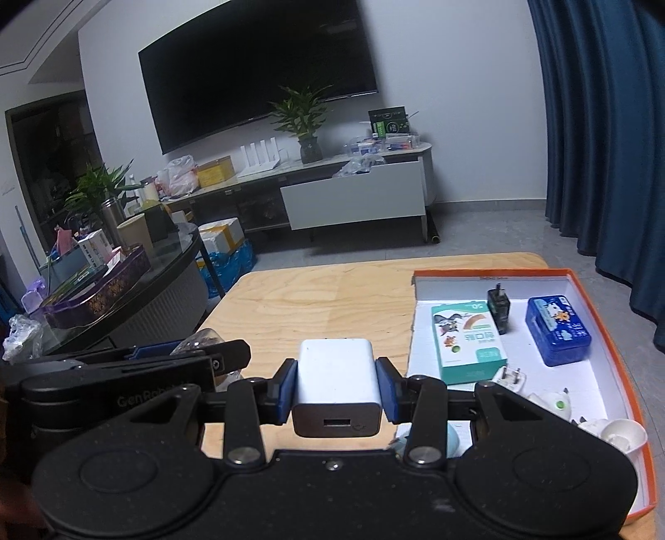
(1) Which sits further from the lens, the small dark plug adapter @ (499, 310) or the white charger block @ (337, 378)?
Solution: The small dark plug adapter, I'd say.
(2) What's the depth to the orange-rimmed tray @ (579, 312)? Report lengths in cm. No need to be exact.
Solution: Looks like 29 cm.
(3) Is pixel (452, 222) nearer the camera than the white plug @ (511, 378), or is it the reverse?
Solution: I'd say the white plug @ (511, 378).
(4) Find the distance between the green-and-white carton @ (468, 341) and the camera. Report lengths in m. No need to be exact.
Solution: 0.30 m or so.
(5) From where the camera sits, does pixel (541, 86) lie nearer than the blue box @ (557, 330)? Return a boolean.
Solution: False
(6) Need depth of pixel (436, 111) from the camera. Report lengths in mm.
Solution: I'd say 1341 mm.
